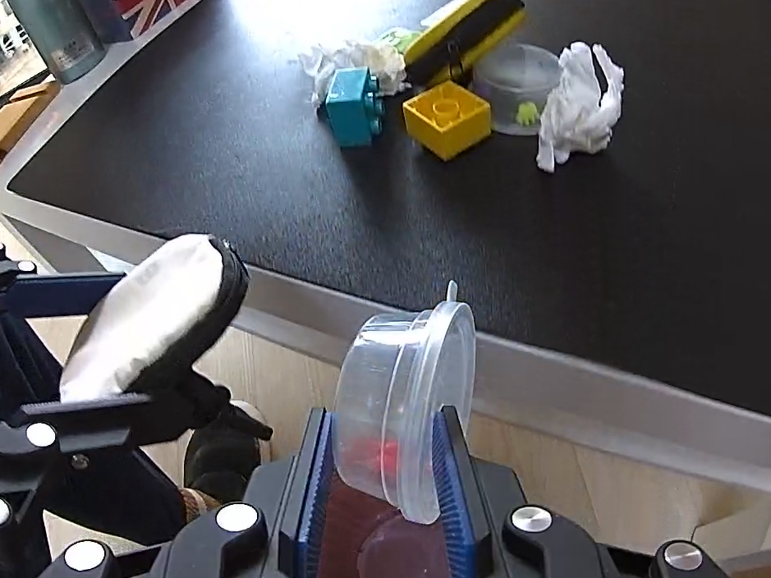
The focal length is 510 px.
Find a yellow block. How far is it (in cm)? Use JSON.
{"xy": [450, 121], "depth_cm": 23.6}
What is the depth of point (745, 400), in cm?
15.4
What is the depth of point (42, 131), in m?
0.379
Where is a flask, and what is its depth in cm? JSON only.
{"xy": [52, 11], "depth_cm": 36.4}
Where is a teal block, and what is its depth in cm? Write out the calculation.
Location: (351, 105)
Edges: (325, 111), (382, 103)
Apparent span = √((382 - 325)² + (111 - 103)²) = 58 px
Real span ≈ 2.9 cm
Distance = focal length · real span / apparent span = 510 · 2.9 / 58 = 25.5 cm
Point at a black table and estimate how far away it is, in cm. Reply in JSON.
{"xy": [626, 261], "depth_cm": 19.7}
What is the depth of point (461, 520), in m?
0.079
